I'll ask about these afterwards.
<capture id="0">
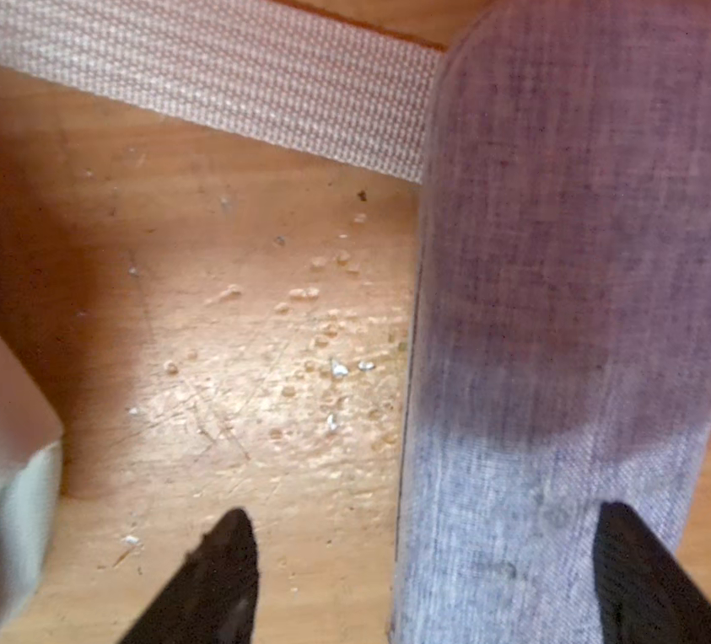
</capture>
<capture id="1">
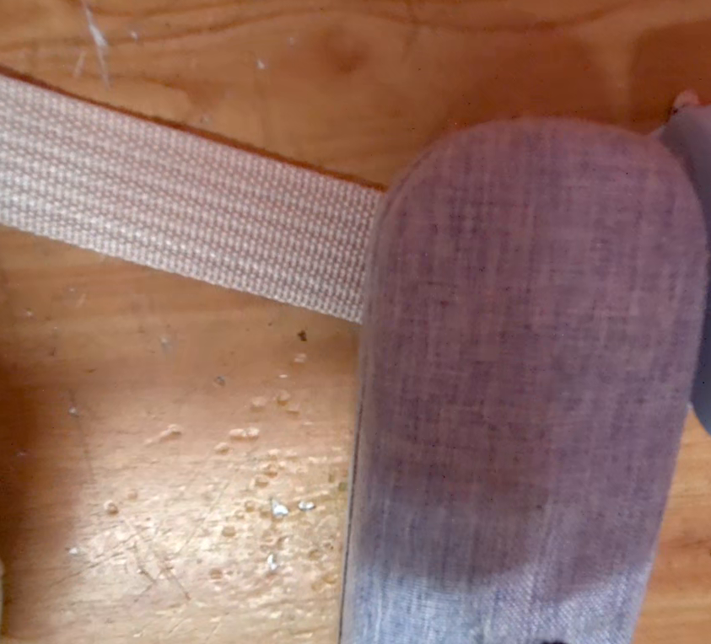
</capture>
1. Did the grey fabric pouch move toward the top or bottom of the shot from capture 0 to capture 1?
bottom
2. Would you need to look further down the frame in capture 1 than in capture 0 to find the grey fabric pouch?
yes
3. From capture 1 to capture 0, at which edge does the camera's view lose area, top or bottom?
top
